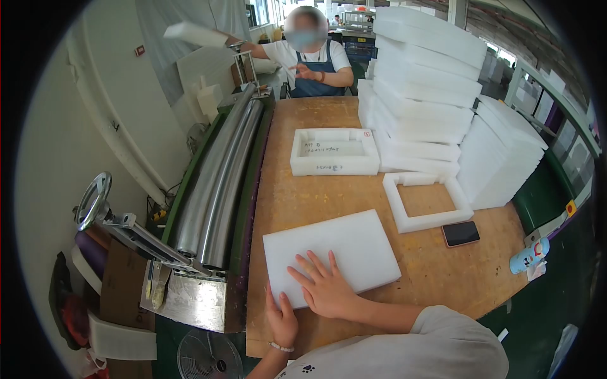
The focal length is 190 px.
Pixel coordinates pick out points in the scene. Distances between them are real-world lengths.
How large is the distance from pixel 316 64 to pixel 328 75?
0.10m

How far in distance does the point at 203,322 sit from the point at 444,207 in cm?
79.0

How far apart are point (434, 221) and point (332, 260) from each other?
0.35m

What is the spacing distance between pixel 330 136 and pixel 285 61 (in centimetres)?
61.3

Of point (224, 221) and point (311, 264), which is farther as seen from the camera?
point (224, 221)

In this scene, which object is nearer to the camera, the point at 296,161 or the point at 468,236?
the point at 296,161

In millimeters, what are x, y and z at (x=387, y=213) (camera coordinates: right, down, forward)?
(239, 36, 569)

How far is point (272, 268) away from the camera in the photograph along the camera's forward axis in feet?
1.42

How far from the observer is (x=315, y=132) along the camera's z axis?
72.8 centimetres

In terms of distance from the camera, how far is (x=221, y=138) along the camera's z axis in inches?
20.63

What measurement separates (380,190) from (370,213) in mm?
161

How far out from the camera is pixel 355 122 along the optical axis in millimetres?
845

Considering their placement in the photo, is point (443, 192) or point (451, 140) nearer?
point (451, 140)

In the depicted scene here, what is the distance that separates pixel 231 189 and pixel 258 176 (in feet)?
0.43

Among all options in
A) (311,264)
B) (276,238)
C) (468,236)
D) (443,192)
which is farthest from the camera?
(468,236)

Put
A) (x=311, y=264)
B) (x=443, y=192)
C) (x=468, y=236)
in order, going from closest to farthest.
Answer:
(x=311, y=264), (x=443, y=192), (x=468, y=236)

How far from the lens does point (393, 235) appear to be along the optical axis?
53.0cm

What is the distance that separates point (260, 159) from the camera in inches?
28.00

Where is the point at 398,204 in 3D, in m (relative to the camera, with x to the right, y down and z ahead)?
(0.263, 0.009, 0.538)

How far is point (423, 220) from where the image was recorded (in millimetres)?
502

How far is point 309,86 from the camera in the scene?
0.99 m

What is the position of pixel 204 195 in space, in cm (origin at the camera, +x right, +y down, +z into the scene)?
(-25.0, -1.5, 41.0)

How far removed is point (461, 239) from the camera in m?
0.76
